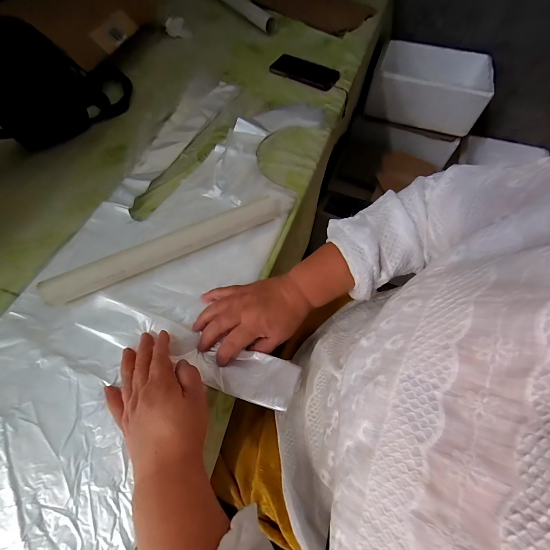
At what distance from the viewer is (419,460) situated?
172 millimetres

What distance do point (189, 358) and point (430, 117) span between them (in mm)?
1140

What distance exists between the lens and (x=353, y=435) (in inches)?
8.48

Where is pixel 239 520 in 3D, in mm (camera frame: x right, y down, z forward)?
(-31, 217, 239)

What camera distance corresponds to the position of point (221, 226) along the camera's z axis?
433mm

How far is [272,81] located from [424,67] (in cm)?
90.7

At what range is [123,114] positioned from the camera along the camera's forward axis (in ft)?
1.93

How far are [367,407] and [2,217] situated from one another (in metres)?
0.62

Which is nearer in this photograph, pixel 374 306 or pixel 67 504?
pixel 67 504

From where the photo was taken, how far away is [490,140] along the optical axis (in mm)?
1292

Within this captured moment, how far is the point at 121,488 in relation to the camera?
30.5 centimetres

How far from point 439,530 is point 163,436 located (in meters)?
0.23

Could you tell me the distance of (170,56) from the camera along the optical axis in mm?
657

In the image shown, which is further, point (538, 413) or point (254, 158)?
point (254, 158)

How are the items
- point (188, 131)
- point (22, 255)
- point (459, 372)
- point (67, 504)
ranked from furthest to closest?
point (188, 131) > point (22, 255) > point (67, 504) > point (459, 372)

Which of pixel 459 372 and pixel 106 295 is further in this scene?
pixel 106 295

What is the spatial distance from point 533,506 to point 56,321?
504 mm

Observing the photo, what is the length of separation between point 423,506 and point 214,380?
0.26 metres

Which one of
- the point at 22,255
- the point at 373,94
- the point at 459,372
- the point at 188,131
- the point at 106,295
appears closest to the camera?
the point at 459,372

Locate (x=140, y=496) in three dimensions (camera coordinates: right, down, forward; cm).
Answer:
(-12.1, 19.8, 24.2)

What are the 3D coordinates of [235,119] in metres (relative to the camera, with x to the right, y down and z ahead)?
(-0.084, -0.329, 0.572)

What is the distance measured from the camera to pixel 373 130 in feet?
3.51

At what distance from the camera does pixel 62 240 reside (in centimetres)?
45.4
